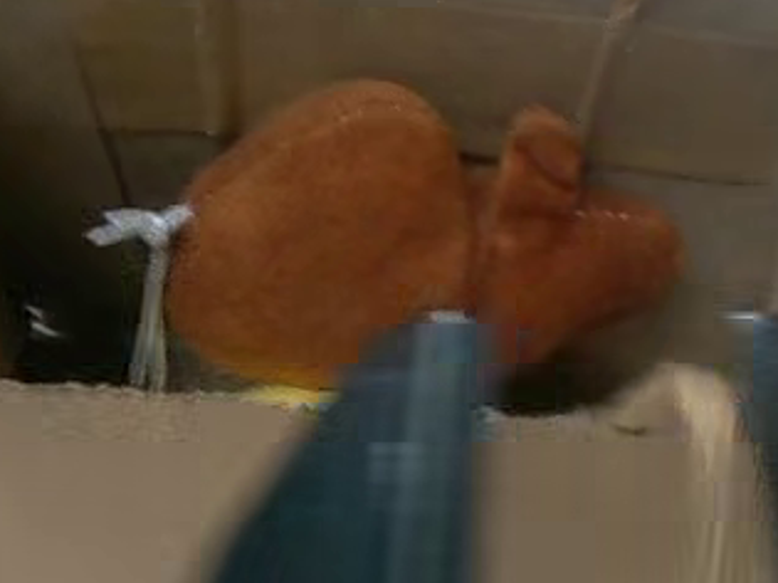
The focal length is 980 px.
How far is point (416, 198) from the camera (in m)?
0.207
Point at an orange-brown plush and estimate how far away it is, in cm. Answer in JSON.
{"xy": [327, 238], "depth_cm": 20.3}
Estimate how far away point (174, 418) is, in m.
0.113
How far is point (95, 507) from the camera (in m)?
0.129
